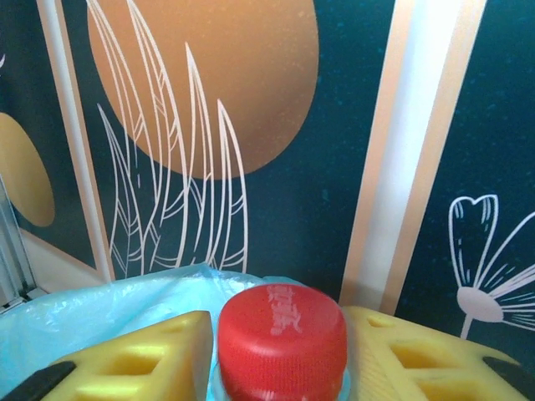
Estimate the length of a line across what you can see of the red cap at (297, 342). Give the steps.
Actual size ≈ 2.9 cm
Opposite edges: (217, 342), (347, 342)
Size in the image = 347 − 217 = 130 px
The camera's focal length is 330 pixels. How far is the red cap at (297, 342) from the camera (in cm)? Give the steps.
Distance = focal length × actual size ÷ size in the image = 330 × 2.9 ÷ 130 = 7.4 cm
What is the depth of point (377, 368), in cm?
6.4
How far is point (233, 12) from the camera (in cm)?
22.6
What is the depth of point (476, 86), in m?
0.172
